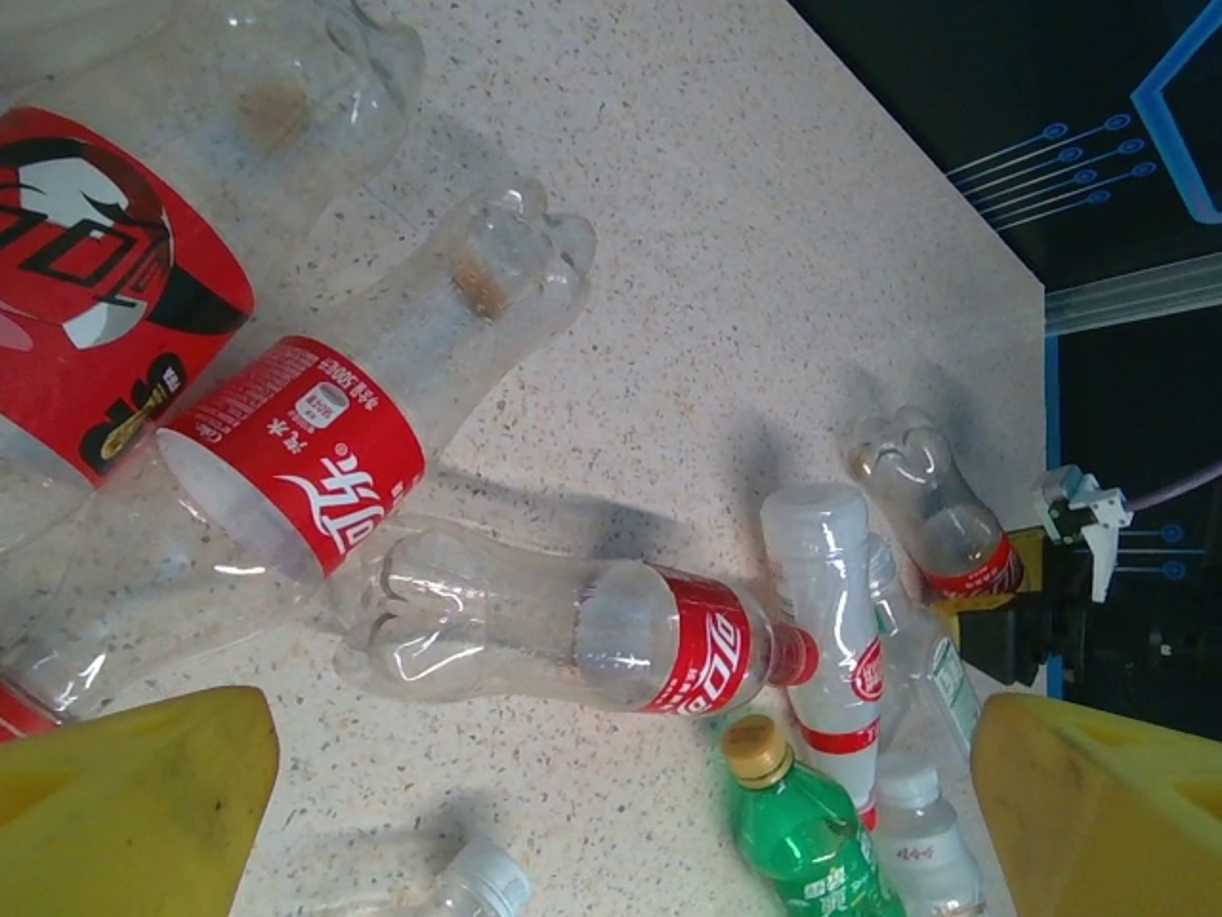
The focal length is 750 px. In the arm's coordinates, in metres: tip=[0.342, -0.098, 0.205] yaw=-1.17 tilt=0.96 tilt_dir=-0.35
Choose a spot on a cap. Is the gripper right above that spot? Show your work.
Cap: at (757, 753)
Where the gripper would land: (224, 644)
Error right in the image ≈ 0.232 m
Error up in the image ≈ -0.059 m
Image right, in the arm's axes = (cos(yaw), sin(yaw)) = (cos(-1.17), sin(-1.17)) = (0.390, -0.921)
Image up, in the arm's axes = (-sin(yaw), cos(yaw)) = (0.921, 0.390)
Move = error right · image right + error up · image up = 0.232 · (0.390, -0.921) + (-0.059) · (0.921, 0.390) = (0.036, -0.237) m
New position = tip + move = (0.342, -0.098) + (0.036, -0.237) = (0.378, -0.335) m
Length of the move = √(0.036² + (-0.237)²) = 0.240 m
Lined up (within 0.02 m)? 0.240 ≥ 0.02, so no
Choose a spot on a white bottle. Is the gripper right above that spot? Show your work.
White bottle: at (927, 860)
Where the gripper would land: (224, 644)
Error right in the image ≈ 0.372 m
Error up in the image ≈ -0.136 m
Image right, in the arm's axes = (cos(yaw), sin(yaw)) = (cos(-1.17), sin(-1.17)) = (0.390, -0.921)
Image up, in the arm's axes = (-sin(yaw), cos(yaw)) = (0.921, 0.390)
Move = error right · image right + error up · image up = 0.372 · (0.390, -0.921) + (-0.136) · (0.921, 0.390) = (0.020, -0.396) m
New position = tip + move = (0.342, -0.098) + (0.020, -0.396) = (0.362, -0.494) m
Length of the move = √(0.020² + (-0.396)²) = 0.397 m
Lined up (within 0.02 m)? 0.397 ≥ 0.02, so no
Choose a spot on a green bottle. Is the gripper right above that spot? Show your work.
Green bottle: at (799, 831)
Where the gripper would land: (224, 644)
Error right in the image ≈ 0.255 m
Error up in the image ≈ -0.097 m
Image right, in the arm's axes = (cos(yaw), sin(yaw)) = (cos(-1.17), sin(-1.17)) = (0.390, -0.921)
Image up, in the arm's axes = (-sin(yaw), cos(yaw)) = (0.921, 0.390)
Move = error right · image right + error up · image up = 0.255 · (0.390, -0.921) + (-0.097) · (0.921, 0.390) = (0.010, -0.273) m
New position = tip + move = (0.342, -0.098) + (0.010, -0.273) = (0.352, -0.371) m
Length of the move = √(0.010² + (-0.273)²) = 0.273 m
Lined up (within 0.02 m)? 0.273 ≥ 0.02, so no
